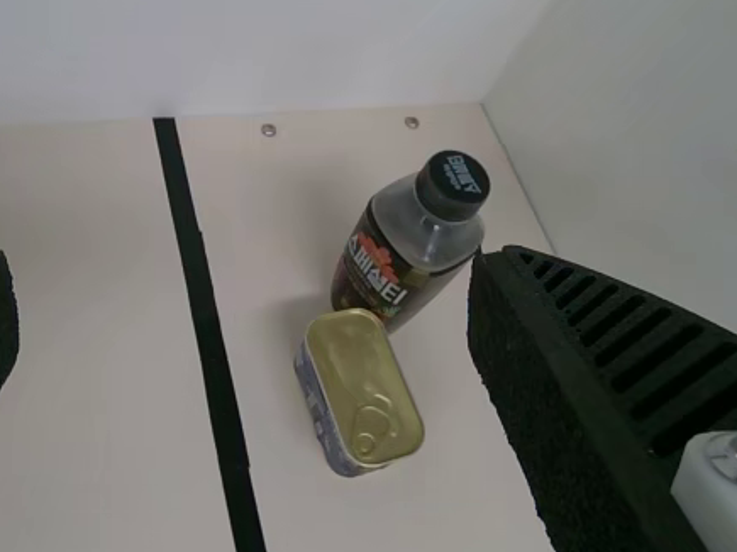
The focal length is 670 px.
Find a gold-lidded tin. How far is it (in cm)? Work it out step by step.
Location: (361, 386)
Edges: (323, 316), (385, 466)
Size in pixels = √((385 - 323)² + (466 - 316)²) = 162 px
Physical size ≈ 10.1 cm
Depth = focal length × physical size / size in pixels = 670 × 10.1 / 162 = 41.8 cm
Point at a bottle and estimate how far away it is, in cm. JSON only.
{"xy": [412, 248], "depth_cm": 39.5}
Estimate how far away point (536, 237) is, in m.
0.586
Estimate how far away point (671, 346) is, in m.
0.082
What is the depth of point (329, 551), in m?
0.408
